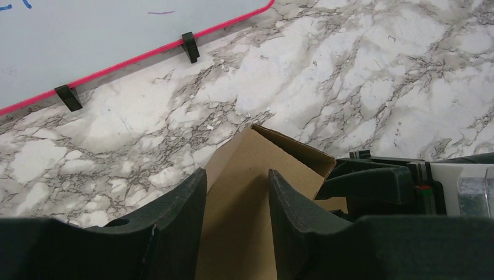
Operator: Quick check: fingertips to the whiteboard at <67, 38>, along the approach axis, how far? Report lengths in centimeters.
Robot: roughly 16.4cm
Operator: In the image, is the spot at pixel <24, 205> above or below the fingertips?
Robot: below
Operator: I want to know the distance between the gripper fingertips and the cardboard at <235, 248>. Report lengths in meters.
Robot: roughly 0.042m
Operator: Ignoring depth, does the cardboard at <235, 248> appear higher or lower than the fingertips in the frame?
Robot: lower
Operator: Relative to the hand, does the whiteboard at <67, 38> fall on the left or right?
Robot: left
